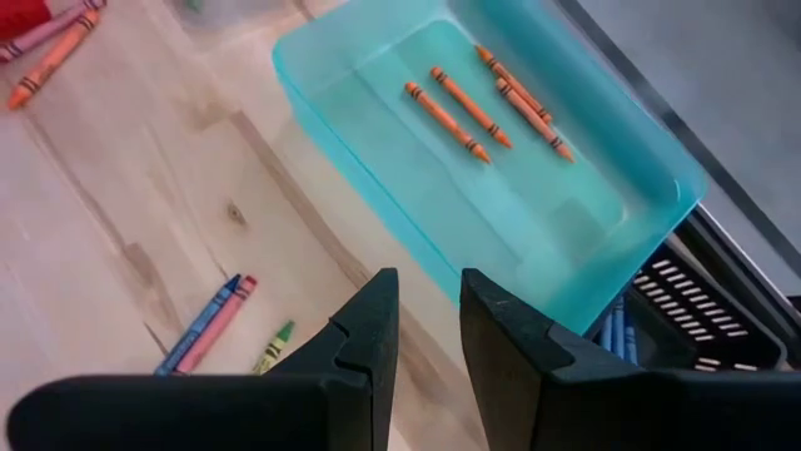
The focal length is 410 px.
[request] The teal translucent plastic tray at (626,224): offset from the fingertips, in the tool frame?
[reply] Right by 17.2 centimeters / down by 6.0 centimeters / forward by 20.8 centimeters
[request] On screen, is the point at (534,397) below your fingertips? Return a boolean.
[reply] True
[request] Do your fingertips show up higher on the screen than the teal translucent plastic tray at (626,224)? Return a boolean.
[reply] False
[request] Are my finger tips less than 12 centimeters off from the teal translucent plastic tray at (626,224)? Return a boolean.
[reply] False
